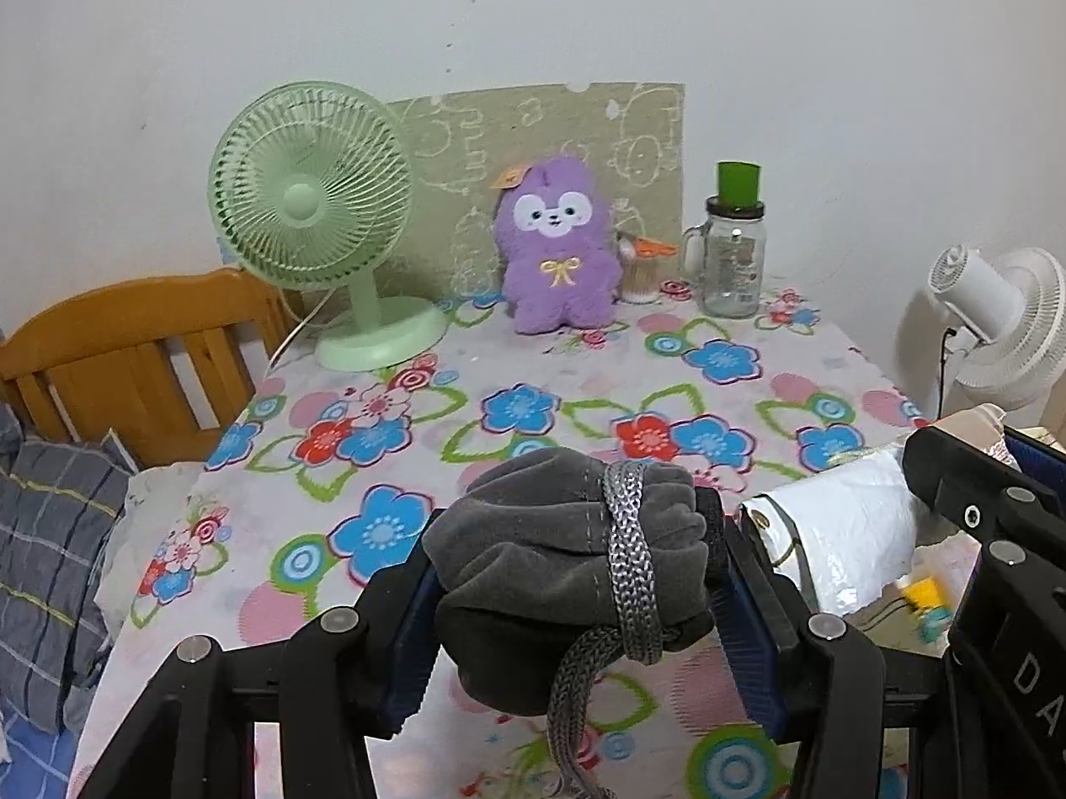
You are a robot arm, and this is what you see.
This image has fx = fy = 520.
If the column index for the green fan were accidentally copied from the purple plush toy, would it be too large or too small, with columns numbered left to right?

Too large

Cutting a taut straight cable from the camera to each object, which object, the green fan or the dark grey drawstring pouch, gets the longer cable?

The green fan

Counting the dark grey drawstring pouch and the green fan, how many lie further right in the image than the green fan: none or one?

One

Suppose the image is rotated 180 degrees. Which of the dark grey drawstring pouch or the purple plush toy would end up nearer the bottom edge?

The purple plush toy

